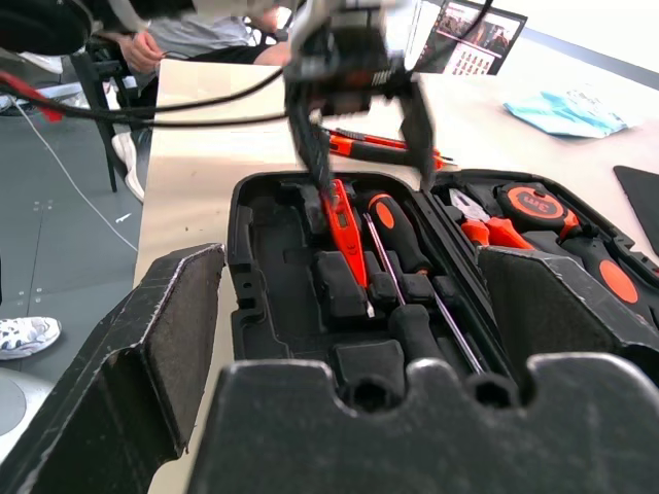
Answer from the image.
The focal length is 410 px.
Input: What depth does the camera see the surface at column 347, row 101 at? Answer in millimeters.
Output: 277 millimeters
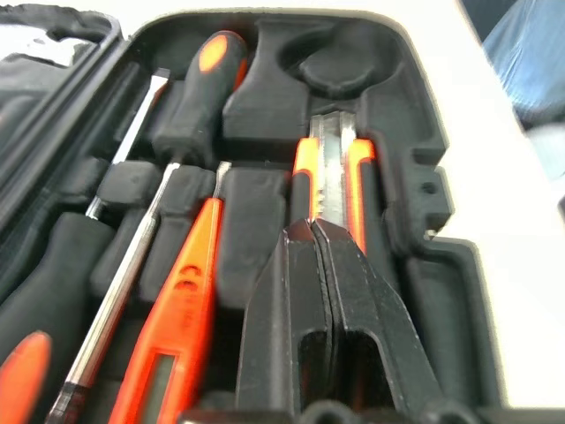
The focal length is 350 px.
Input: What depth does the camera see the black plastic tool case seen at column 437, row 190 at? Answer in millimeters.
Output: 111 millimeters
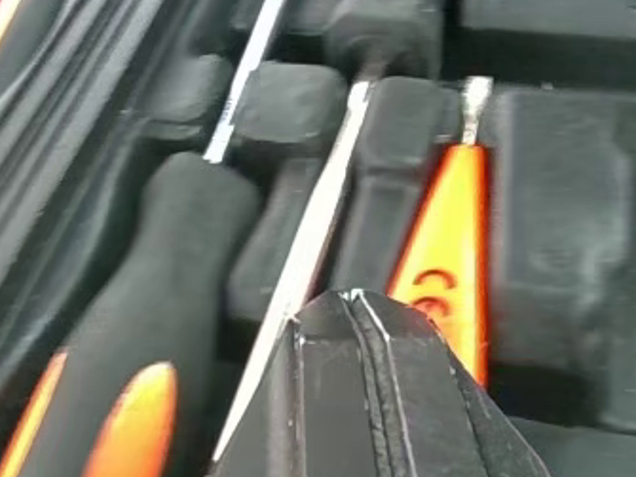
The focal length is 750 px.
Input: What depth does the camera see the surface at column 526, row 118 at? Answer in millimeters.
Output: 125 millimeters
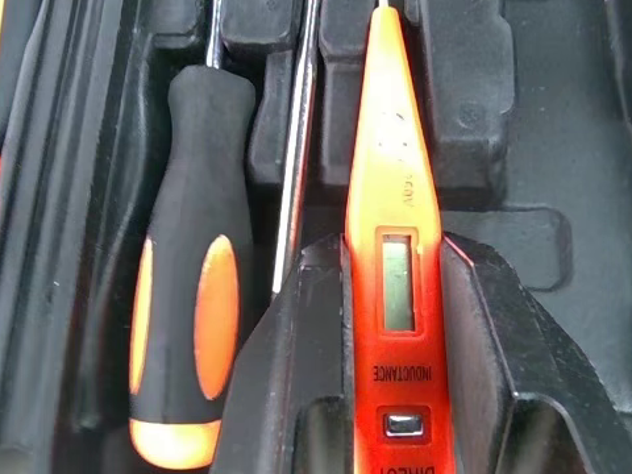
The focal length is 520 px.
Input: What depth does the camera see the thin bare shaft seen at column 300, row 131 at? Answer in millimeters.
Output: 114 millimeters
